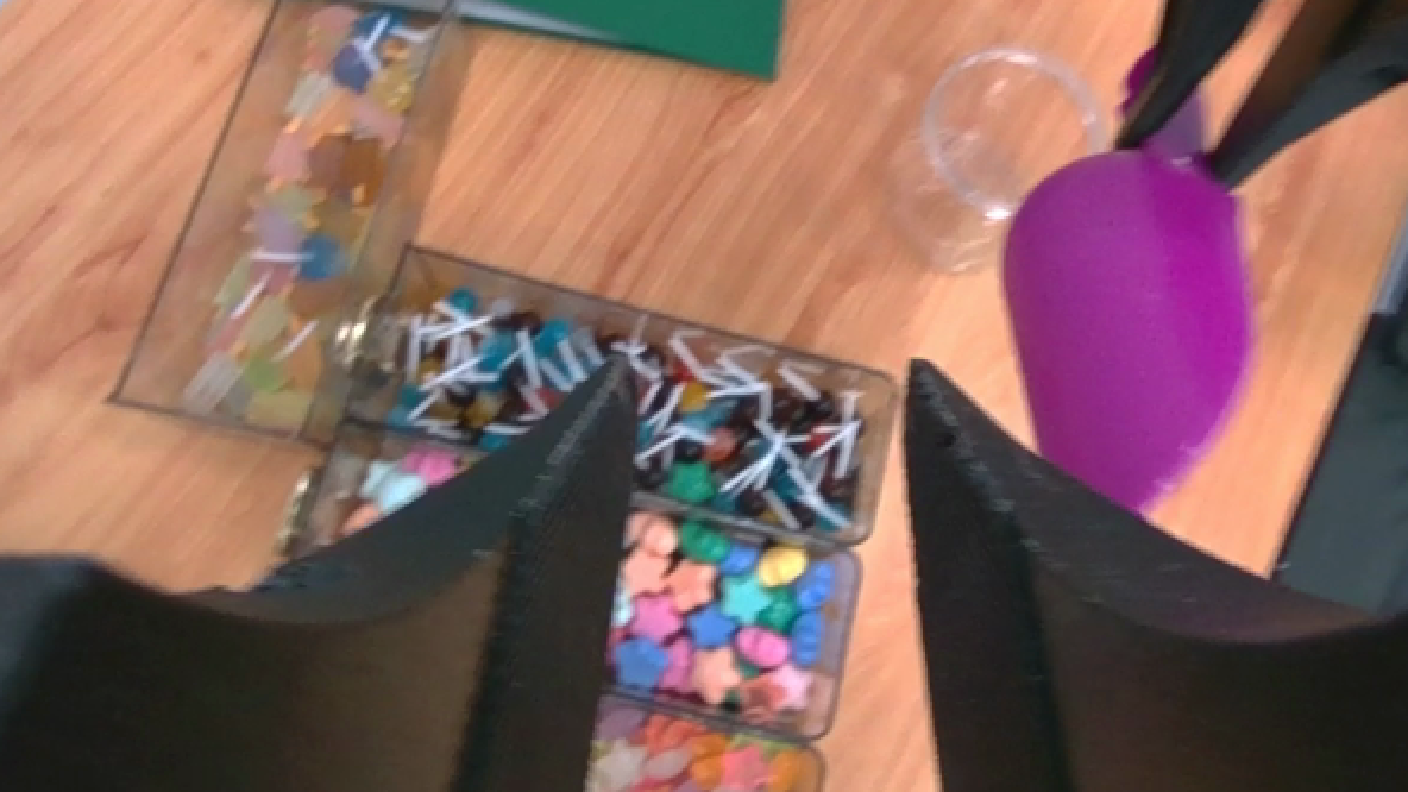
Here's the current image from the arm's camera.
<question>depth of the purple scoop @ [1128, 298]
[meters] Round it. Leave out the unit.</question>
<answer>0.20</answer>
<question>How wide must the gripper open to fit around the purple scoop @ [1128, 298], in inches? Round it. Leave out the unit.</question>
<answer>2</answer>
